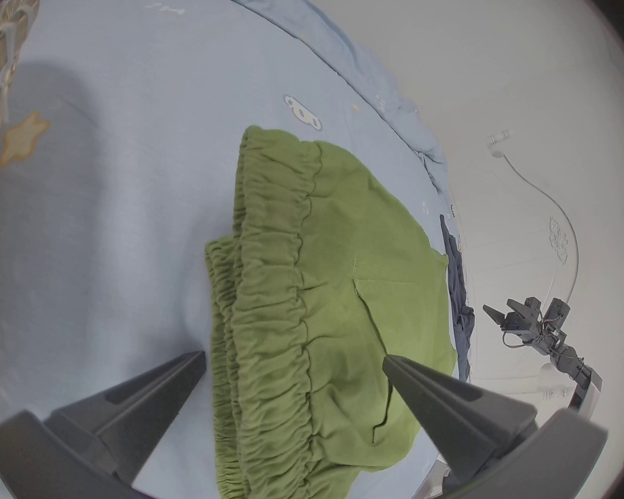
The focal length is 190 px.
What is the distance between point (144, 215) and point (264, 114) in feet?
0.42

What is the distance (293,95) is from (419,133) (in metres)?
0.59

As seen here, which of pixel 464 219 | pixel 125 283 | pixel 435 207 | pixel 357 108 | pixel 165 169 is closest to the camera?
pixel 125 283

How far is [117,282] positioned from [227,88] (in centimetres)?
16.1

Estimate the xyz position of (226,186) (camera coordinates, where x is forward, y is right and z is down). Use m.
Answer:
(0.104, -0.049, -0.038)

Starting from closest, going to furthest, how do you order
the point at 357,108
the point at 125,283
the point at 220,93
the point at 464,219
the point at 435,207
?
the point at 125,283 < the point at 220,93 < the point at 357,108 < the point at 435,207 < the point at 464,219

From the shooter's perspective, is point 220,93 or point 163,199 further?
point 220,93

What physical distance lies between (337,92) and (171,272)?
365 millimetres

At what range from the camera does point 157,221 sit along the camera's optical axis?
74mm

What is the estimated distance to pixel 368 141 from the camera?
11.75 inches

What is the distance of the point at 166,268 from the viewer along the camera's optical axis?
0.07m

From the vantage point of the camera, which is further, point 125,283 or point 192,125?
point 192,125

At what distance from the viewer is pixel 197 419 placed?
61mm

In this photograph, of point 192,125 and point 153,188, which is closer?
point 153,188

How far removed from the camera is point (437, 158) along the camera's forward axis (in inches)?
28.13

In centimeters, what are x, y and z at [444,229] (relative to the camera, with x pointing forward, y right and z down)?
(61.2, 46.4, -7.3)

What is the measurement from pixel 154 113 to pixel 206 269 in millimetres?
102

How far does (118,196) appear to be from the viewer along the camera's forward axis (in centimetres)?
6.2

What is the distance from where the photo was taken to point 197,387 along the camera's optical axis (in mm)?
68

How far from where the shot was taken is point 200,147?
97 millimetres

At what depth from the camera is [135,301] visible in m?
0.06

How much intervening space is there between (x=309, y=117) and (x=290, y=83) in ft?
0.18

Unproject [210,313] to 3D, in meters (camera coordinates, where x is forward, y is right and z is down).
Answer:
(0.082, -0.048, 0.031)
